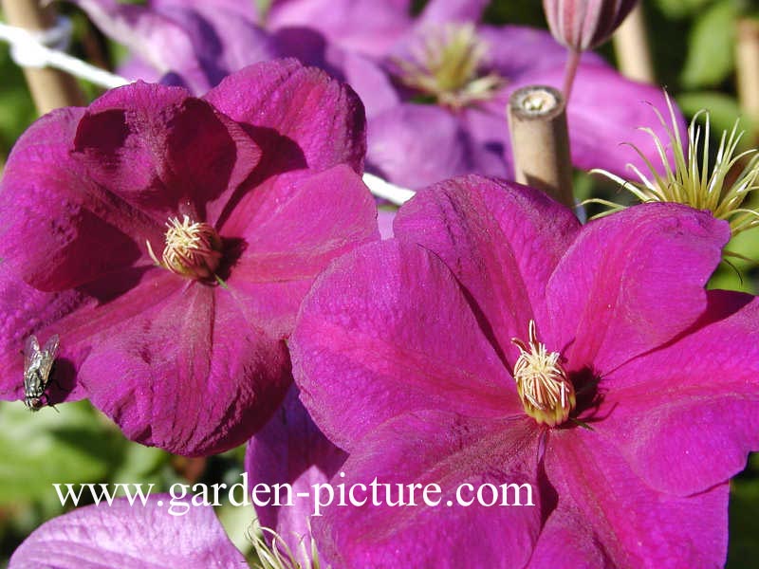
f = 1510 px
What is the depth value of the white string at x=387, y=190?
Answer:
around 0.318 m
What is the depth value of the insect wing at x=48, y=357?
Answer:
around 0.279 m
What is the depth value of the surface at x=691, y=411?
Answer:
around 0.254 m
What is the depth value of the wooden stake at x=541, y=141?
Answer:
around 0.299 m
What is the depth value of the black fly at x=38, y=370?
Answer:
around 0.276 m
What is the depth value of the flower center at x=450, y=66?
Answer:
around 0.419 m
